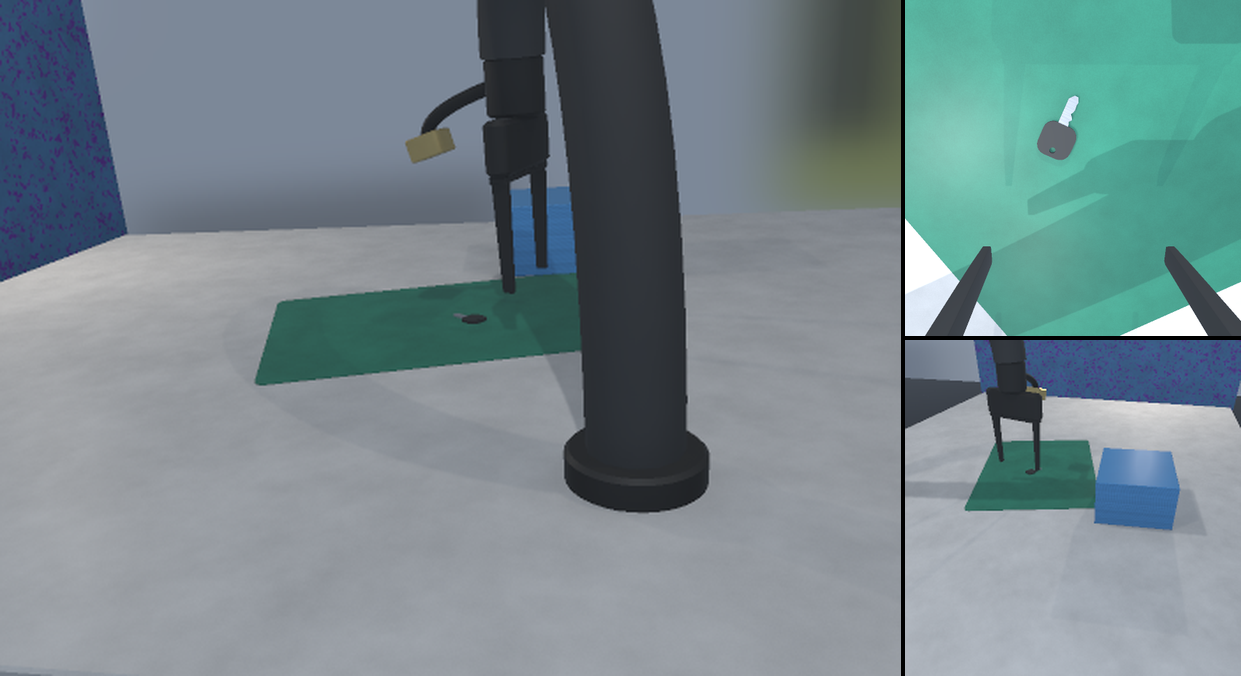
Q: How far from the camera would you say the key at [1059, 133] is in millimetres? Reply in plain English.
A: Looks like 166 millimeters.
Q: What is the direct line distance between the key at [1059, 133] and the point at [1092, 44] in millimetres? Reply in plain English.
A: About 56 millimeters, straight-line.
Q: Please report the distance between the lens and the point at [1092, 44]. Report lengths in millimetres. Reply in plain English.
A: Roughly 154 millimeters from the viewpoint.
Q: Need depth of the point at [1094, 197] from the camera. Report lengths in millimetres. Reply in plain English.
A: It's about 183 millimeters away.
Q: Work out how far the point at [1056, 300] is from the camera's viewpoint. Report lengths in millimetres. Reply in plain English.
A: It's 208 millimeters away.
